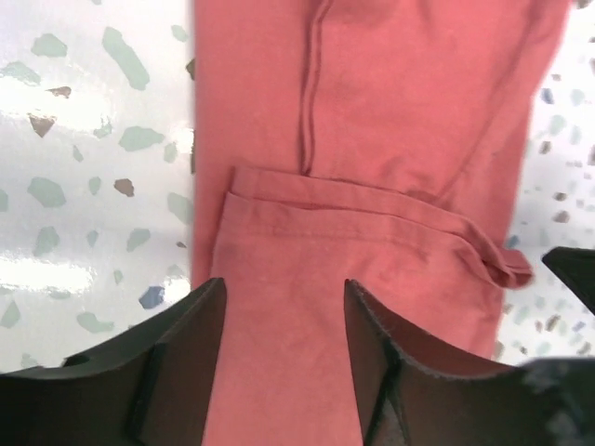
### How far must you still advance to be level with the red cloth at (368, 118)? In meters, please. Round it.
Around 0.13 m

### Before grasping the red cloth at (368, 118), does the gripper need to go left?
No

